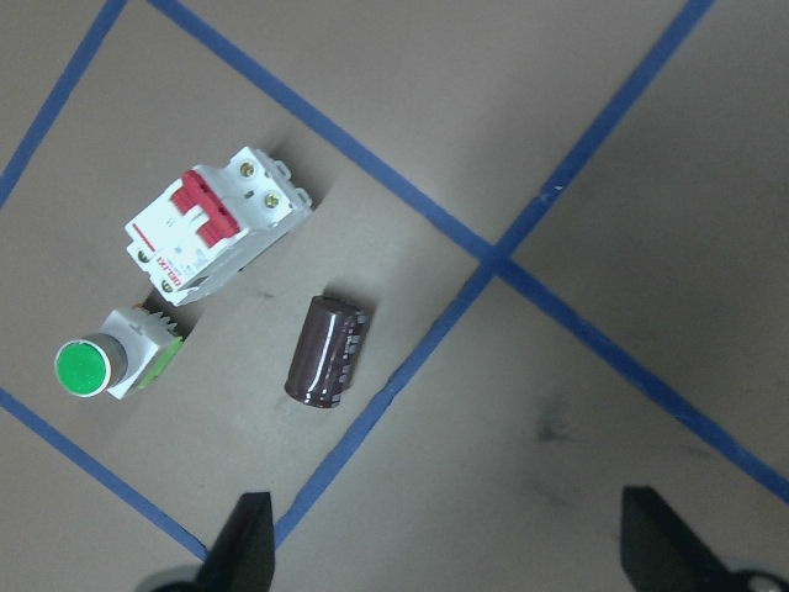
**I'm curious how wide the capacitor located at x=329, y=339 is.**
about 30 millimeters

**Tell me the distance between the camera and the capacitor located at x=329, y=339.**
about 278 millimeters

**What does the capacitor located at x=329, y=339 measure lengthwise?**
about 55 millimeters

